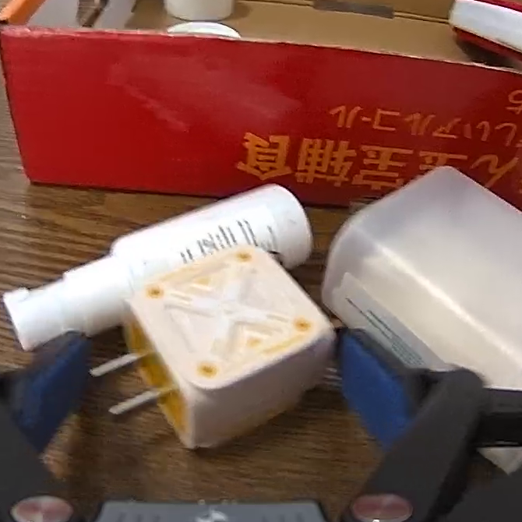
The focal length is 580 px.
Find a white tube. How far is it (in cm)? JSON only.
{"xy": [266, 218], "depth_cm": 18.2}
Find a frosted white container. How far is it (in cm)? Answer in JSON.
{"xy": [444, 271], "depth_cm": 15.0}
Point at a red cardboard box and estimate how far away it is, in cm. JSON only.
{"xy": [349, 88], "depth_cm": 18.9}
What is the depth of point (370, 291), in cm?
15.5
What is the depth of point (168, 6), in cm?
36.8
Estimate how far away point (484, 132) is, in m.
0.195
